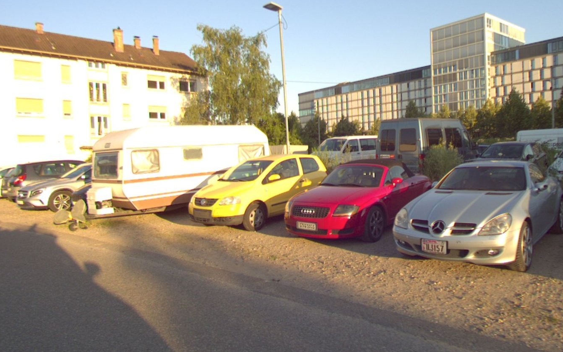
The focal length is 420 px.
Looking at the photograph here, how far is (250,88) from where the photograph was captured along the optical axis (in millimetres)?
31121

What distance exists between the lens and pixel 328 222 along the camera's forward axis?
687 cm

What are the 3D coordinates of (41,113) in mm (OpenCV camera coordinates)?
(-18549, -4761, 34778)

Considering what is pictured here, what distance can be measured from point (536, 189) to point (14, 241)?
32.8ft

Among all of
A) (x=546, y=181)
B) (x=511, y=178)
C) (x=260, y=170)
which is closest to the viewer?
(x=546, y=181)

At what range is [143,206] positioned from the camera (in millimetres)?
10685

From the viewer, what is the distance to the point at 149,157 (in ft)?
35.7

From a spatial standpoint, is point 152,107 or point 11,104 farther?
point 152,107

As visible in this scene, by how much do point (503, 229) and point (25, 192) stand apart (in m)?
14.2

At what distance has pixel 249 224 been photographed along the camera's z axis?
346 inches

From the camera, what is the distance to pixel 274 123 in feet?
113

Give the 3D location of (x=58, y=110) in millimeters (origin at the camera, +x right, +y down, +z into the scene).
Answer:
(-17602, -5105, 35386)

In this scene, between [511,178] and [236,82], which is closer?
[511,178]

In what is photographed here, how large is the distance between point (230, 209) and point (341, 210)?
102 inches

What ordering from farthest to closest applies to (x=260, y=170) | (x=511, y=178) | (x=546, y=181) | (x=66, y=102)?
(x=66, y=102) → (x=260, y=170) → (x=511, y=178) → (x=546, y=181)

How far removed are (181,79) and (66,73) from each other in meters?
9.80

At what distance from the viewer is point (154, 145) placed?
10.9 metres

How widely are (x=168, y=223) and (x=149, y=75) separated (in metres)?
32.1

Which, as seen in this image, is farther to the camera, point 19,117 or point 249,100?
point 19,117

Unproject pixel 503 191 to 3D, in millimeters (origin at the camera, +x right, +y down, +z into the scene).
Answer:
(3126, 222, 5664)

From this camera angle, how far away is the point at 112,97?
37.6m

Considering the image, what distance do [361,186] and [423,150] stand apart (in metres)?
6.62

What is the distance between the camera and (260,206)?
9.00 meters
